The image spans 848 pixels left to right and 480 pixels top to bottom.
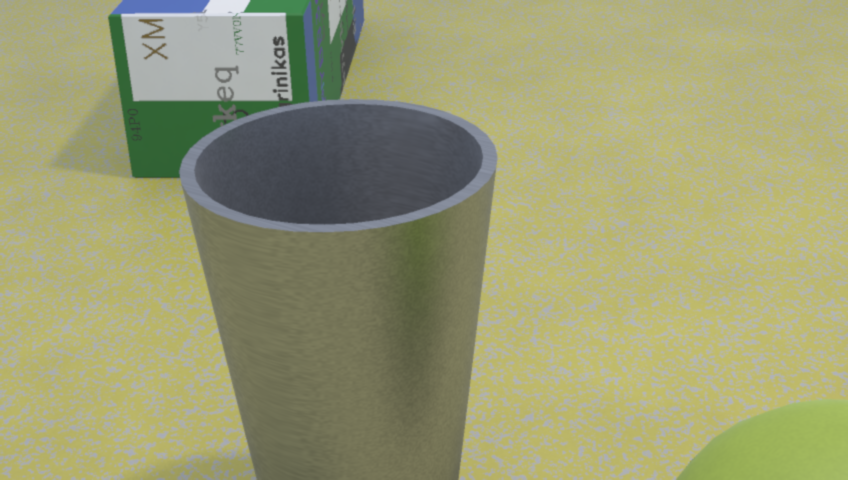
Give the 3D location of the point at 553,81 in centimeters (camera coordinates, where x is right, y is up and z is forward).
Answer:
(5.8, 7.1, 54.8)

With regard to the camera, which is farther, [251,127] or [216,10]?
[216,10]

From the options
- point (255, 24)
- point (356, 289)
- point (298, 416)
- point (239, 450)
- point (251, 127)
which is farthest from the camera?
point (255, 24)

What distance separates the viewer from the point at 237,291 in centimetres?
24.3

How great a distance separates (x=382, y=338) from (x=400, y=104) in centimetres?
6.4

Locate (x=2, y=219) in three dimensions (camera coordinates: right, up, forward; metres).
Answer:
(-0.152, 0.007, 0.441)

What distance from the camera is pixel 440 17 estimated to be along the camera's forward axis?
0.633 metres

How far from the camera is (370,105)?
0.923 feet

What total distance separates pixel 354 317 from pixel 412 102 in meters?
0.302

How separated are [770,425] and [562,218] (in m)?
0.215

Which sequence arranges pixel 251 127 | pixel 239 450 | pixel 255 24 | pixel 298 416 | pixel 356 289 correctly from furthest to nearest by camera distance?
pixel 255 24 > pixel 239 450 > pixel 251 127 > pixel 298 416 > pixel 356 289

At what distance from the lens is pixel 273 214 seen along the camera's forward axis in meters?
0.285

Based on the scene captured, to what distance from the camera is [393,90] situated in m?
0.543

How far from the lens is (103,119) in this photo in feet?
1.712

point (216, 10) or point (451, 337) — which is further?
point (216, 10)

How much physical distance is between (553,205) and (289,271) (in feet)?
0.722

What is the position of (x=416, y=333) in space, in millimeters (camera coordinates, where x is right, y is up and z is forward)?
(-2, -19, 245)

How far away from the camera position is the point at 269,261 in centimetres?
23.3

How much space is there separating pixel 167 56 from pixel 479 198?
9.23 inches

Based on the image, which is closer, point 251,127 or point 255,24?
point 251,127

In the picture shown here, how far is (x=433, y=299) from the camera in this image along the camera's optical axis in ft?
0.798

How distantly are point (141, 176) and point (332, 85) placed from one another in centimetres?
9.1

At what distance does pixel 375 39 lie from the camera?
0.605m
